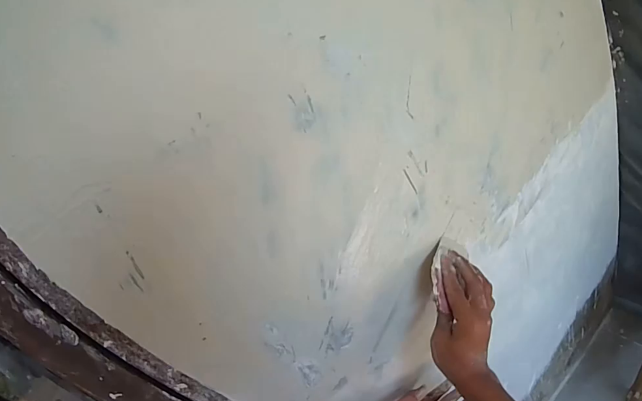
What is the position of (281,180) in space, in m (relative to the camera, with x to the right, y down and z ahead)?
(-0.034, -0.017, 0.348)

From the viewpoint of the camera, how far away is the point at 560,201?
2.132 ft

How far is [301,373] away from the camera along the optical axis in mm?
427

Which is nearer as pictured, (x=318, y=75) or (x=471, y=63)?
(x=318, y=75)

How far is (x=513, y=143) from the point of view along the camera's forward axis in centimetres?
51.3

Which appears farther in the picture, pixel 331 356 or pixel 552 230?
pixel 552 230

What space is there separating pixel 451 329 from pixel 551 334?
0.625 m

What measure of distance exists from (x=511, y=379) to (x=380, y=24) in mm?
843

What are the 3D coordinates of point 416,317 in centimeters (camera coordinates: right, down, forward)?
(12.6, 15.8, 51.2)

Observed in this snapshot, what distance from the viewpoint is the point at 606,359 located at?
1.115m

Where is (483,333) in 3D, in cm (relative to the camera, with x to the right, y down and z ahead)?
(18.7, 15.8, 42.5)

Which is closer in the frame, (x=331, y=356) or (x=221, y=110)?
(x=221, y=110)

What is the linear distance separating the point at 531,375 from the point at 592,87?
738 mm

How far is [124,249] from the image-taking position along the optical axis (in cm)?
29.0

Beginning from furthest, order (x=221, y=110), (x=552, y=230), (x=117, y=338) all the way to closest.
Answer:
(x=552, y=230) → (x=117, y=338) → (x=221, y=110)

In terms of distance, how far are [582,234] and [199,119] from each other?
0.837 meters

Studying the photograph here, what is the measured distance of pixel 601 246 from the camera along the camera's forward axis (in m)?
0.890

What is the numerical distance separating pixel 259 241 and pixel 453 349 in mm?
255

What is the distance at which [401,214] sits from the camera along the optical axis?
436 millimetres

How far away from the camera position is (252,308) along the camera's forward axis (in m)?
0.369

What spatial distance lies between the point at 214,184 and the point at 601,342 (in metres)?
1.504

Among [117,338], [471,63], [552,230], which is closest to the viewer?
[117,338]

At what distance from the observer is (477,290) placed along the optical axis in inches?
17.41
